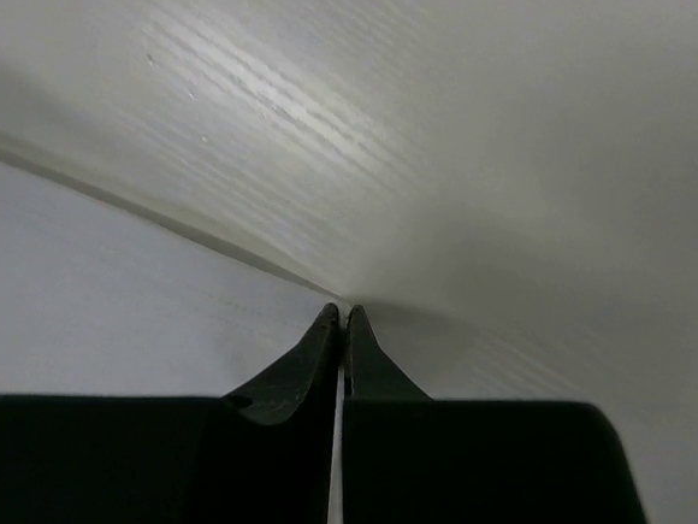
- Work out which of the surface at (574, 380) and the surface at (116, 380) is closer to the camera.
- the surface at (574, 380)
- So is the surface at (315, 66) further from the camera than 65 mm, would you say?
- yes
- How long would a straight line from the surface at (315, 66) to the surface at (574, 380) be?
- 123 mm
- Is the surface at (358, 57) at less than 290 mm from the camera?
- yes
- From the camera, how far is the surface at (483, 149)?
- 133 mm
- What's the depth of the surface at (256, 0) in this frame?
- 136 mm
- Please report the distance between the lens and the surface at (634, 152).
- 124 mm
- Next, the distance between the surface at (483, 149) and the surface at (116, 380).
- 154 mm
